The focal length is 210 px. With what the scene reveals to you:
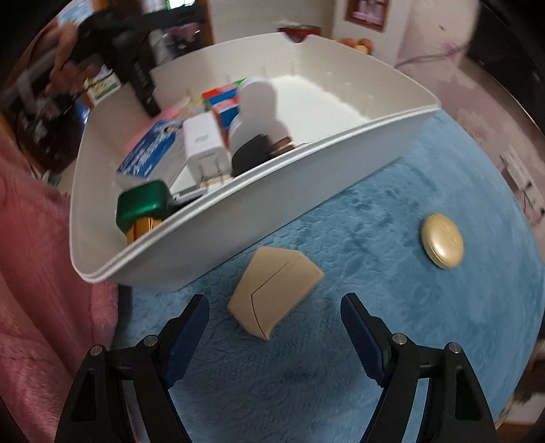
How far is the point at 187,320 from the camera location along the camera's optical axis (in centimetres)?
8.2

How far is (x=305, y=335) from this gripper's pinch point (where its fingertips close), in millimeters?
38

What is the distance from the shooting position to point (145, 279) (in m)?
0.101

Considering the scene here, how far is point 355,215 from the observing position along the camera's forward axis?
0.175 metres

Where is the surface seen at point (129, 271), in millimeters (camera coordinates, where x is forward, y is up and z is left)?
(81, -15, 69)

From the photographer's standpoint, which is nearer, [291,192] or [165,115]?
[291,192]

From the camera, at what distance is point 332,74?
0.222m

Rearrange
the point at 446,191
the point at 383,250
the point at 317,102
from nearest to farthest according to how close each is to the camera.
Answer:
the point at 383,250 < the point at 446,191 < the point at 317,102

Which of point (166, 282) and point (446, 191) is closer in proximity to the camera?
point (166, 282)

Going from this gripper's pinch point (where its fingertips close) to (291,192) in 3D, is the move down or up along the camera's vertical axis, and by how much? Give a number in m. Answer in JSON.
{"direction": "up", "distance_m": 0.065}

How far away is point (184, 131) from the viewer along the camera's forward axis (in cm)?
14.5

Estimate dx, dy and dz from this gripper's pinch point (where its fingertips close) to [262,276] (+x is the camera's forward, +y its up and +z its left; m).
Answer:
(0.005, 0.013, 0.010)

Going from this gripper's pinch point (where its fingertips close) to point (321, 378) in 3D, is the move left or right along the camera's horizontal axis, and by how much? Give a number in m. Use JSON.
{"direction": "right", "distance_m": 0.032}

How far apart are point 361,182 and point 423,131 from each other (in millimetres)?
190

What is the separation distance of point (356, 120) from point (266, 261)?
8.69 inches

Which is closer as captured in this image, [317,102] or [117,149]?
[117,149]

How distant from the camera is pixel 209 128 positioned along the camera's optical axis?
5.64 inches

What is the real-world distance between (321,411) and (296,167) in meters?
0.164

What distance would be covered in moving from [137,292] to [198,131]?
143 mm

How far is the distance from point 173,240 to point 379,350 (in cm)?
9.6

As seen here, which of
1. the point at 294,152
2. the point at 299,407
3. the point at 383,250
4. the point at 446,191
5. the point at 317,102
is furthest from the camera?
the point at 317,102

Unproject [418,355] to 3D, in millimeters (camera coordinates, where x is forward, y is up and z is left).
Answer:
(53, -41, -51)

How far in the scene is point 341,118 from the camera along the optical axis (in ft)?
0.748

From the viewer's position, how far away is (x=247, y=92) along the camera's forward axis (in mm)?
126

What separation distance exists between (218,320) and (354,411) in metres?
0.129

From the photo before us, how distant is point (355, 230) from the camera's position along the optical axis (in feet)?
0.555

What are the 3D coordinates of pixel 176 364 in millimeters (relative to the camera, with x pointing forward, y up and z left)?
(63, -47, 38)
